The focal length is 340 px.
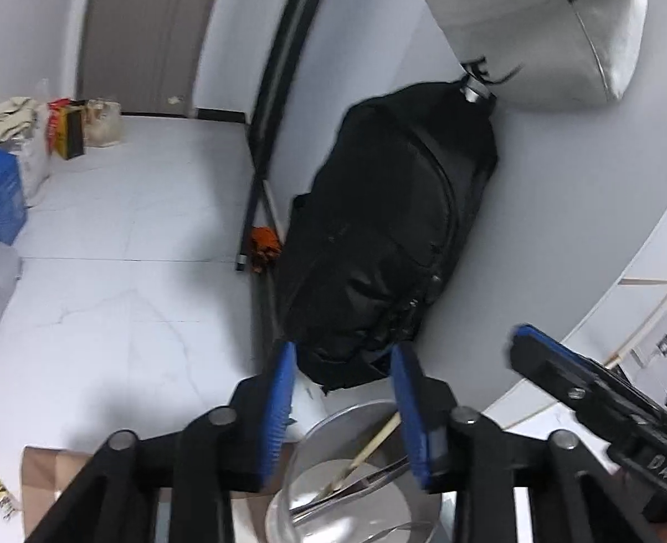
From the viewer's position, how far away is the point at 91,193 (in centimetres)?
111.3

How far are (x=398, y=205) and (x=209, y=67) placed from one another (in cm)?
208.4

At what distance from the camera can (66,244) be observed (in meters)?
0.893

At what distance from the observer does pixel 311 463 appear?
18.8 cm

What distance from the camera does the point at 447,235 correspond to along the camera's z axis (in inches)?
13.32

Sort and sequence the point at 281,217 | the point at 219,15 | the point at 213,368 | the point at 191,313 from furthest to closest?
the point at 219,15
the point at 281,217
the point at 191,313
the point at 213,368

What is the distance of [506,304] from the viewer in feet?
1.213

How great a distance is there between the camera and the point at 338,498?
0.561 feet

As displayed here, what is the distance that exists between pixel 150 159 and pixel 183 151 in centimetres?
20.4

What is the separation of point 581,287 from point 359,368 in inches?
12.45

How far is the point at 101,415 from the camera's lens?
59.5cm

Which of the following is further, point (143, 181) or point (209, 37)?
point (209, 37)

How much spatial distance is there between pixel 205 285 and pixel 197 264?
0.095 meters

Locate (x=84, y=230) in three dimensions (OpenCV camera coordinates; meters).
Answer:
(-0.880, -0.142, 0.967)

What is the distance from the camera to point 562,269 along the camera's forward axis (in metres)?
0.300

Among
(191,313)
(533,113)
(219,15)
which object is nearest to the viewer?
(533,113)

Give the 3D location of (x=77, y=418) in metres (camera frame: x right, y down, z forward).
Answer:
(-0.581, 0.333, 0.559)

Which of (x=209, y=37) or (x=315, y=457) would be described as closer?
(x=315, y=457)

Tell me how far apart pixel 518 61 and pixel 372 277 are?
0.274 meters

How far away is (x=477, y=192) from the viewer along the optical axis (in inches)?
13.91

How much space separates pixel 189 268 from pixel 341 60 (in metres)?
0.772

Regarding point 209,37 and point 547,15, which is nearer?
point 547,15

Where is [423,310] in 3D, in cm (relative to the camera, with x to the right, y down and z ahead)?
(11.8, 5.1, 43.6)
